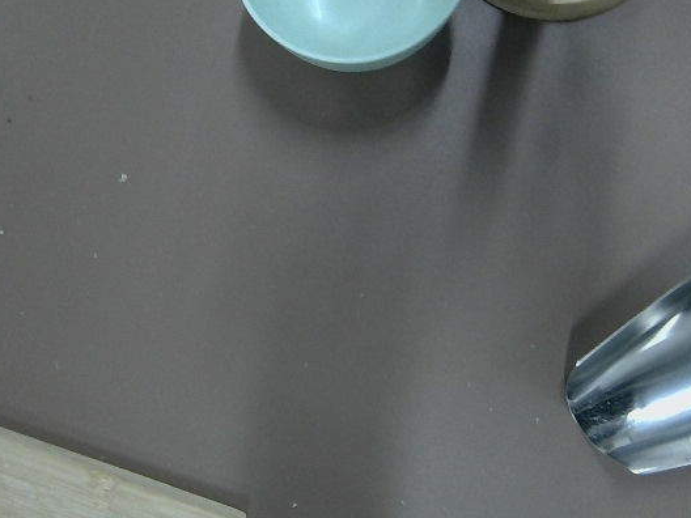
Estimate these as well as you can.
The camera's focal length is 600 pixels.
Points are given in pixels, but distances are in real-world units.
The spot at (263, 365) and the spot at (462, 100): distance? Round it.
Approx. 21 cm.
depth of the spot at (263, 365)
Round it.
Approx. 37 cm.
How far from the camera would you say the spot at (453, 238) is? Round it.
Approx. 37 cm.
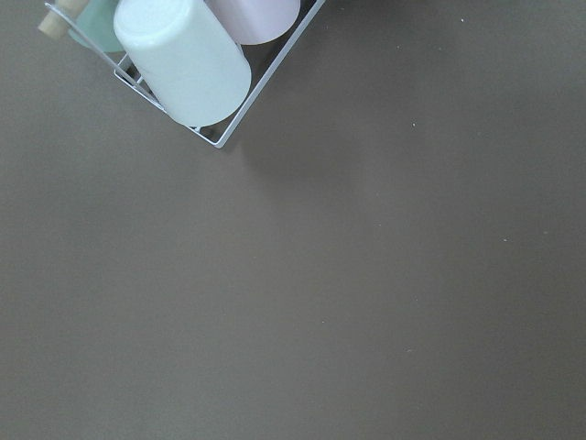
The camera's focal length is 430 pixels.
The spot at (262, 315) and the spot at (137, 352): distance? Round it.
Approx. 13 cm.
depth of the spot at (137, 352)
Round it.
Approx. 41 cm.
How far from the camera would you say the spot at (509, 391) is? Round it.
Approx. 37 cm.
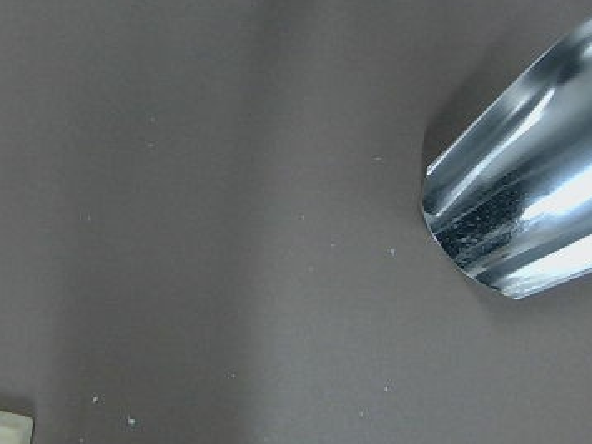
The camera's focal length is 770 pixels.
The spot at (212, 55) and the spot at (571, 255): distance? Round it.
Approx. 18 cm.
depth of the spot at (212, 55)
Round it.
Approx. 35 cm.
How far from the camera would you say the spot at (524, 17) is? Round it.
Approx. 35 cm.
